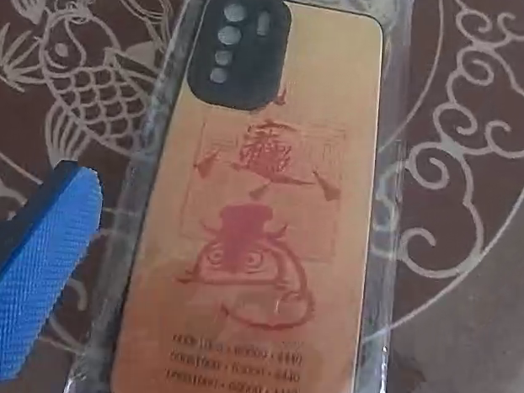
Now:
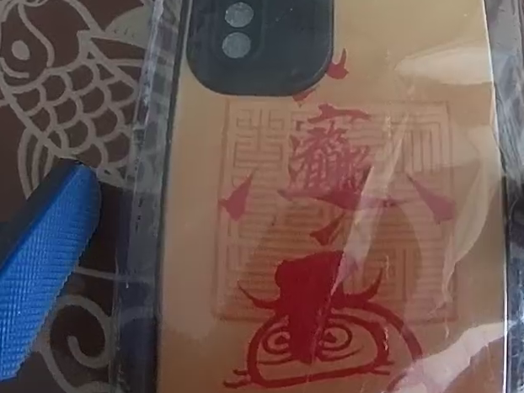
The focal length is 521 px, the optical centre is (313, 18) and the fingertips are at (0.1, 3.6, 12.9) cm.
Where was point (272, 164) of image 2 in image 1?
[230, 148]
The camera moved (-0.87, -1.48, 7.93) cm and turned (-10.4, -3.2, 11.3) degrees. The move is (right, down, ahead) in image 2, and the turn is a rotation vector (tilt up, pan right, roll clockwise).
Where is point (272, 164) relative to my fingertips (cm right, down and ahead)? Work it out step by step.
Same point in image 1: (230, 148)
Lens distortion: small
With the camera's turn undone = (230, 148) rotated by (10.4, 3.2, -11.3) degrees = (278, 61)
Parallax in y = 61 - 164 = -103 px
Pixels from centre = 61 - 18 = 43 px
Depth = (focal length × move down - pixels from centre × move ahead) / parallax = (521 × (-1.48) - 43 × 7.93) / (-103) = (-771.08 - 340.99) / (-103) = -1112.07 / (-103) = 10.8 cm
Right of the camera = (x - centre x) × depth / focal length = (272 - 313) × 10.8 / 521 = -0.8 cm
Down from the camera = (y - centre y) × depth / focal length = (164 - 18) × 10.8 / 521 = 3.0 cm
From the fingertips = (right, down, depth) - fingertips = (-0.8, 3.0, 10.8) - (0.1, 3.6, 12.9) = (-0.9, -0.6, -2.1) cm
Would closing now pinch that exact spot? maybe
